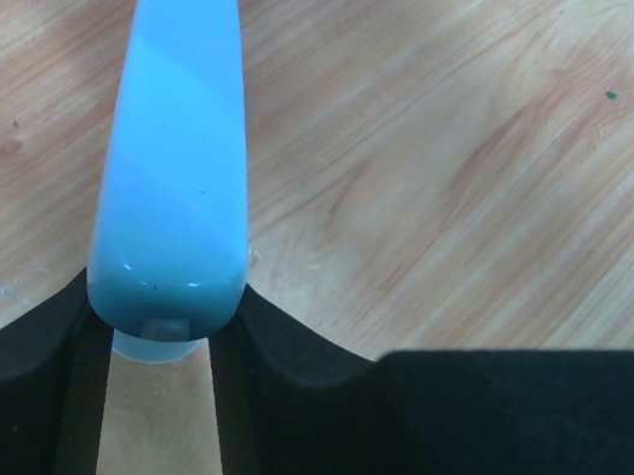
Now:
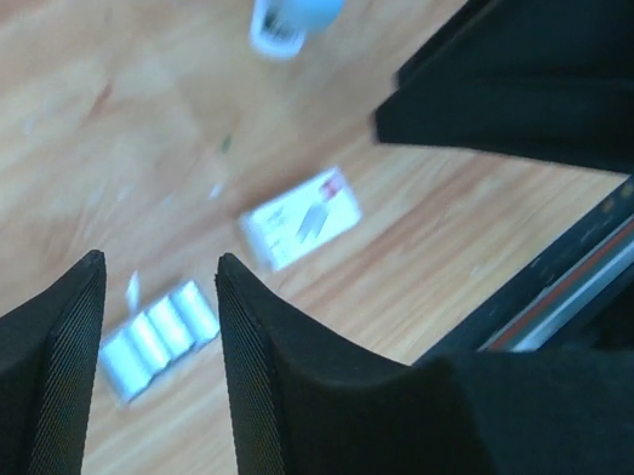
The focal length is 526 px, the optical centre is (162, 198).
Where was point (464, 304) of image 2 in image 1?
out of view
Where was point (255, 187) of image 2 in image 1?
out of view
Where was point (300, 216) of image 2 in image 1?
out of view
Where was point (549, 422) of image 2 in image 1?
on the gripper
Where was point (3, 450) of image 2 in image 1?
on the gripper
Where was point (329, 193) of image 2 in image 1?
out of view
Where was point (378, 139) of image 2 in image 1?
moved
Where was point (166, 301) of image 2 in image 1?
out of view
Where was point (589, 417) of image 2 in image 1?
on the gripper
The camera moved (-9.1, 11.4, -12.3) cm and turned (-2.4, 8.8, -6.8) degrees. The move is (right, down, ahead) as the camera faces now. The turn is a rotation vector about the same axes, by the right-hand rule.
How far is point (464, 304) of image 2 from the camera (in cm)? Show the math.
Match in image 1: out of view, so can't triangulate
Estimated depth ~ 29.7 cm
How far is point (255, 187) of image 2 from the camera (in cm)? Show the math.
Match in image 1: out of view, so can't triangulate
Estimated depth ~ 27.1 cm
